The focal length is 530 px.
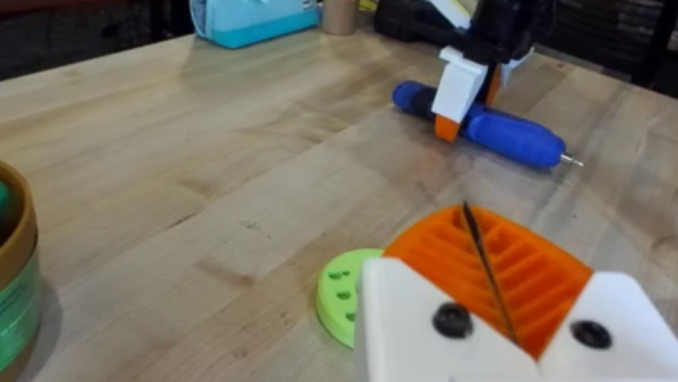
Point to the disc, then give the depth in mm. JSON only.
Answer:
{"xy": [344, 292], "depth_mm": 354}

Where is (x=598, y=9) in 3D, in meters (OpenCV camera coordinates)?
(0.673, -0.470, 1.372)

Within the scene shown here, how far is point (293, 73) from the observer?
65.3 centimetres

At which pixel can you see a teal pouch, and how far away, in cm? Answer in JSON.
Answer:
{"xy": [263, 3], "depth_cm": 71.6}

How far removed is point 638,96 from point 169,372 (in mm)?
725

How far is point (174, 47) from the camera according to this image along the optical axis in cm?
66.9

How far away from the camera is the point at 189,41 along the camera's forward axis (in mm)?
687

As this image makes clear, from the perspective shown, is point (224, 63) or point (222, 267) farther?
point (224, 63)

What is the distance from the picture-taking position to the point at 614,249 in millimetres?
462

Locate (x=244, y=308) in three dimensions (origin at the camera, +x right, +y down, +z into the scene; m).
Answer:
(-0.063, 0.079, 0.353)

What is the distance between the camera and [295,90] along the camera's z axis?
618mm

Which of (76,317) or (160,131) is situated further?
(160,131)

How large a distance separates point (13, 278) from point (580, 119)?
62.5 centimetres

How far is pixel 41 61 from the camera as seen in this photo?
2.042 meters

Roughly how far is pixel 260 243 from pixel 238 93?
24.4cm

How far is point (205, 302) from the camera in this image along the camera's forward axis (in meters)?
0.353

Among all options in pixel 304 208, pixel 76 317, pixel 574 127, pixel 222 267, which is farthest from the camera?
pixel 574 127

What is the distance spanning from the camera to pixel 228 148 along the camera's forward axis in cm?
50.2

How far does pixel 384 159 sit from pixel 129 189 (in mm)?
238
